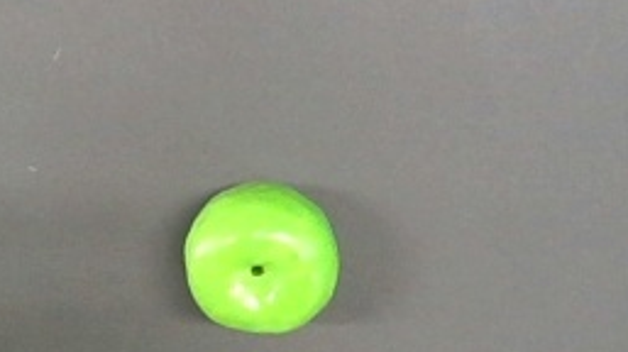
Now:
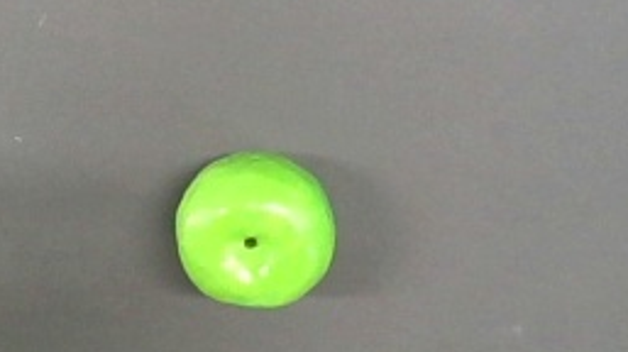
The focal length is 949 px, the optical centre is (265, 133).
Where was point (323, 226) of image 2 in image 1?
[327, 254]
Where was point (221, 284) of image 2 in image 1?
[228, 311]
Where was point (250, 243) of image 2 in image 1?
[257, 270]
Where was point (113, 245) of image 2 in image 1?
[123, 272]
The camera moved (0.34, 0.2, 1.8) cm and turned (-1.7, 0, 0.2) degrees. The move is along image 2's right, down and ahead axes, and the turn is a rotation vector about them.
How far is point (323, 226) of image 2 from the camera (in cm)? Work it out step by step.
Match in image 1: (327, 254)
Lens distortion: small
Without the rotation = (327, 254) rotated by (1.7, 0, -0.2) degrees = (327, 225)
Disparity in x = 327 - 323 = 4 px, too small to triangulate
Depth ≈ 45.8 cm
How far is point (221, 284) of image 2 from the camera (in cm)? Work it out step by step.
Match in image 1: (228, 311)
Lens distortion: small
Without the rotation = (228, 311) rotated by (1.7, 0, -0.2) degrees = (229, 282)
Disparity in x = 229 - 221 = 8 px, too small to triangulate
Depth ≈ 45.6 cm
